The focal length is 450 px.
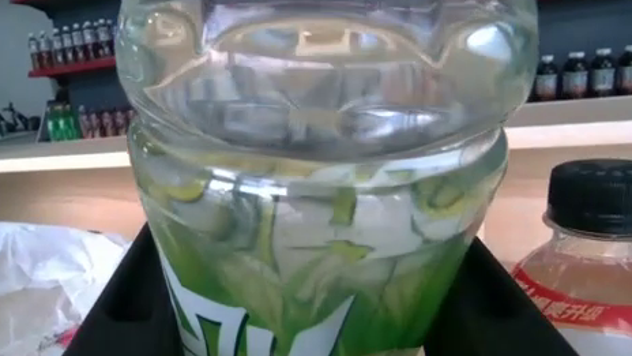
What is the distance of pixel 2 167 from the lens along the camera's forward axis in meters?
0.565

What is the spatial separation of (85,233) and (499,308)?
53.5 cm

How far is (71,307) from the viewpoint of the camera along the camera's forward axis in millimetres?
486

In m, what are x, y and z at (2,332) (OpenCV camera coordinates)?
(-0.358, 0.176, 0.462)

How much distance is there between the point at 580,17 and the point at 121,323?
6.549 ft

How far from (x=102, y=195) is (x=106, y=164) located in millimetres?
179

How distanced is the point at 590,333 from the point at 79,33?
7.586 feet

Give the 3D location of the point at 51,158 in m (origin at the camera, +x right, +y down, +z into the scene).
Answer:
(-0.334, -0.025, 0.531)

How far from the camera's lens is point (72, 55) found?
2.026 meters

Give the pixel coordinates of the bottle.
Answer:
(324,162)

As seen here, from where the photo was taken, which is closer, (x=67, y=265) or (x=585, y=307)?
(x=585, y=307)

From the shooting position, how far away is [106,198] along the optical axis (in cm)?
65.9

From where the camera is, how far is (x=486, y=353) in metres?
0.075

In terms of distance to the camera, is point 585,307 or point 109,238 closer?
point 585,307

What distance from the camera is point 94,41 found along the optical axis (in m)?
2.003

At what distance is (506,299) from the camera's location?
8.8 cm

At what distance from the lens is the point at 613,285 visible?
149 millimetres
